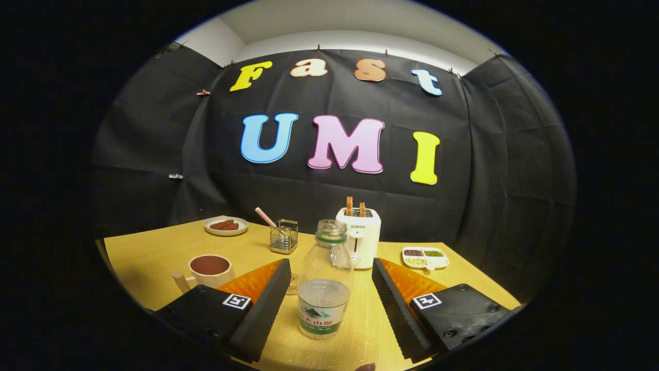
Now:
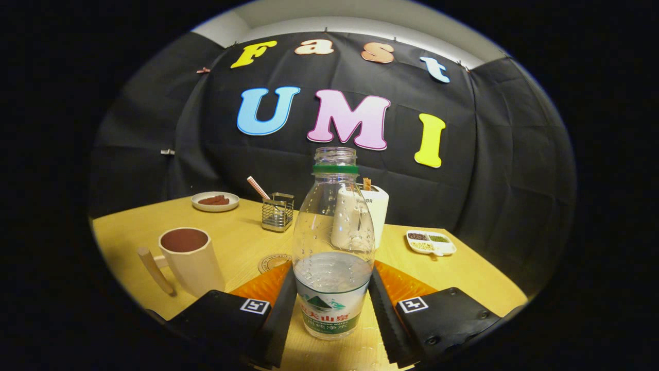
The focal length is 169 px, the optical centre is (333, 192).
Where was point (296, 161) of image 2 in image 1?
[299, 187]
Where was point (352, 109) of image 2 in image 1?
[348, 134]
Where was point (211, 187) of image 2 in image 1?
[219, 211]
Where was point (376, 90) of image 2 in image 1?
[370, 112]
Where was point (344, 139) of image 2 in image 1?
[342, 165]
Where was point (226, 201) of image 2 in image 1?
[236, 225]
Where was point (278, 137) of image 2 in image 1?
[281, 164]
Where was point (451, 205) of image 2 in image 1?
[449, 219]
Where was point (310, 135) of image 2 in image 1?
[310, 162]
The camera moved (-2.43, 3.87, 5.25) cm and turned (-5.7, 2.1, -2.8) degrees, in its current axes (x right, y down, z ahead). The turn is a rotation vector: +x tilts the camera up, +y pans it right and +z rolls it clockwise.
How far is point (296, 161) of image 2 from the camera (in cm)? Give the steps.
Same point in image 1: (299, 187)
Lens distortion: small
With the camera's turn undone = (299, 187) rotated by (5.7, -2.1, 2.8) degrees = (293, 168)
Disparity in y = 168 - 161 = 7 px, too small to triangulate
Estimated depth ≈ 70.3 cm
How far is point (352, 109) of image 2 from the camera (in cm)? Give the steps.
Same point in image 1: (348, 134)
Lens distortion: too large to triangulate
Estimated depth ≈ 65.3 cm
